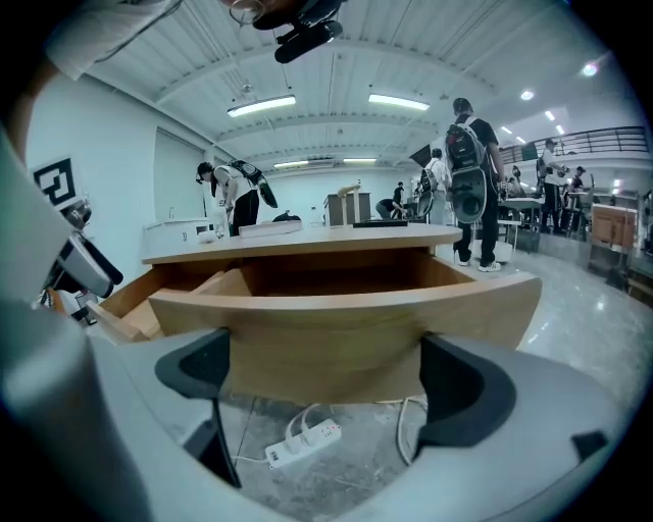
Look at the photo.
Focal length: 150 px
Prompt: Which has the lower depth value, the spot at pixel (x=222, y=309) or the spot at pixel (x=288, y=139)?
A: the spot at pixel (x=222, y=309)
B: the spot at pixel (x=288, y=139)
Response: A: the spot at pixel (x=222, y=309)

Prompt: What's the range from the camera to the spot at pixel (x=344, y=143)?
A: 8.3 metres
B: 4.2 metres
Response: B: 4.2 metres

Prompt: Roughly how far is the spot at pixel (x=344, y=143) from the spot at pixel (x=222, y=309) in the actual scene?
A: 5.5 metres
B: 22.4 metres
C: 2.7 metres
D: 11.1 metres
Response: A: 5.5 metres

Prompt: Say whether the spot at pixel (x=439, y=332) sits closer to the lens than the spot at pixel (x=222, y=137) does.
A: No
B: Yes
Response: B: Yes

Prompt: Is it the spot at pixel (x=255, y=135) or the spot at pixel (x=442, y=243) that's closer to the camera?
A: the spot at pixel (x=442, y=243)
B: the spot at pixel (x=255, y=135)
Response: A: the spot at pixel (x=442, y=243)

Prompt: distance the spot at pixel (x=442, y=243) and the spot at pixel (x=222, y=137)
A: 4.6 metres
B: 3.1 metres
Response: A: 4.6 metres

